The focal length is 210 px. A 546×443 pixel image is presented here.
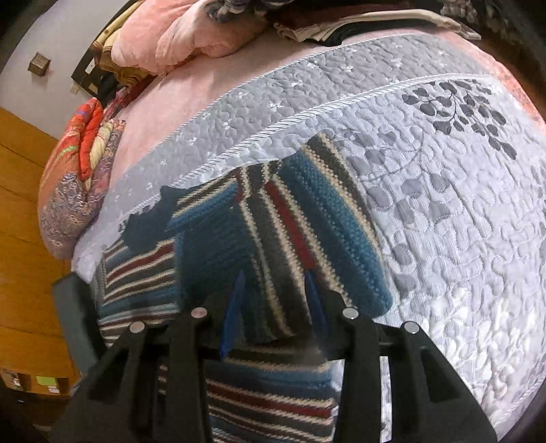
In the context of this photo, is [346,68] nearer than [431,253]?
No

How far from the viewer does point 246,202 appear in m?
0.230

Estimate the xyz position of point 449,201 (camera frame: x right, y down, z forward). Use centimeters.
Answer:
(16.9, -2.2, 14.8)

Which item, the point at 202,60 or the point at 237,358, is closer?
the point at 237,358

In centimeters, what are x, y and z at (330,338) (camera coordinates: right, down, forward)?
(2.1, 4.3, 6.8)

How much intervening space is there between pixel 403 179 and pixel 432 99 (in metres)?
0.138

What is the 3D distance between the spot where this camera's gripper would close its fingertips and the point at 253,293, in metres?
0.074

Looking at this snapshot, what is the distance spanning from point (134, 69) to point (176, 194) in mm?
931

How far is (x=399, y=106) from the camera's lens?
19.3cm

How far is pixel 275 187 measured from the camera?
221 mm

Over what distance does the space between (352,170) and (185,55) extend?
65.0cm

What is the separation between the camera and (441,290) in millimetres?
134

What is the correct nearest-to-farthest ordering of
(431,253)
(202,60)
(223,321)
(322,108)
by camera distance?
(223,321) → (431,253) → (322,108) → (202,60)

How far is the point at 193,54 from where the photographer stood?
49.4 centimetres

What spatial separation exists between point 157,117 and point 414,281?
0.674 metres

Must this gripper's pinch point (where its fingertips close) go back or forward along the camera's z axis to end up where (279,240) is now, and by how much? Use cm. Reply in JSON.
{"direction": "forward", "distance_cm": 7.0}

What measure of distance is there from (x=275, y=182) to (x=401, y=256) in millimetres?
148

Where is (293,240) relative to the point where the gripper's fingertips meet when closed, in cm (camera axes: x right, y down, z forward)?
(1.7, -2.1, 6.4)

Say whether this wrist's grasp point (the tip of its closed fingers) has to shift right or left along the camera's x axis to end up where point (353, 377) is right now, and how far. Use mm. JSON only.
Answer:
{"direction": "right", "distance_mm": 22}

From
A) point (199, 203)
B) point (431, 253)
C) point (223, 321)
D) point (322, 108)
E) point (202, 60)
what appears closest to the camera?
point (223, 321)

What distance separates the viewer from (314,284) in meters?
0.105

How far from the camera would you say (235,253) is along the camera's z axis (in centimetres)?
21.5

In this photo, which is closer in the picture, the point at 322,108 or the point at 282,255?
the point at 282,255

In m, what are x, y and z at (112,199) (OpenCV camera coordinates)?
(-0.455, -0.068, 0.460)

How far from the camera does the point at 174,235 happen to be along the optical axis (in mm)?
277

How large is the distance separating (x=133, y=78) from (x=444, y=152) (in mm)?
1210

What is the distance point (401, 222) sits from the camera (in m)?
0.166
